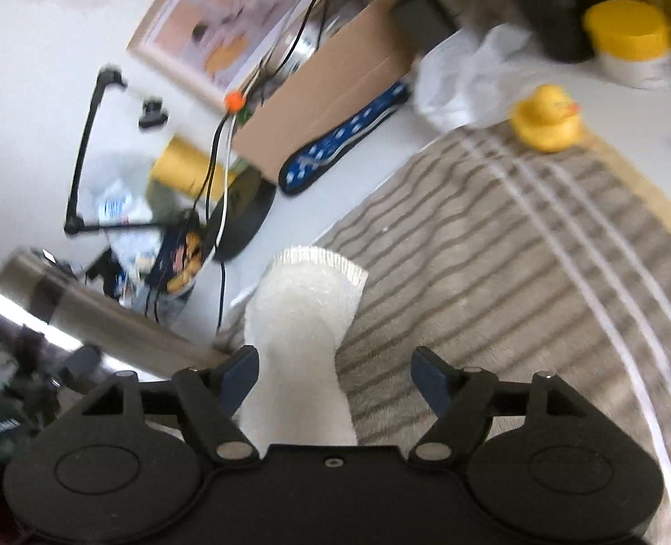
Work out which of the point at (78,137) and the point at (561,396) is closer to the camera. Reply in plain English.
For the point at (78,137) versus the point at (561,396), closer to the camera is the point at (561,396).

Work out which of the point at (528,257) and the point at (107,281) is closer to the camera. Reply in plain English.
For the point at (528,257) versus the point at (107,281), closer to the camera is the point at (528,257).

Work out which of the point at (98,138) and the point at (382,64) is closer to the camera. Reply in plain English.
For the point at (98,138) versus the point at (382,64), closer to the camera is the point at (382,64).

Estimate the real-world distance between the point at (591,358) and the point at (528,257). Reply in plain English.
From the point at (591,358) to the point at (528,257) it is 6.7cm.

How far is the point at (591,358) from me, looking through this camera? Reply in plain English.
Judging by eye, the point at (591,358) is 11.6cm from the camera.

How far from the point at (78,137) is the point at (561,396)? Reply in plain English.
The segment joining the point at (561,396) and the point at (78,137) has a length of 75.2cm.

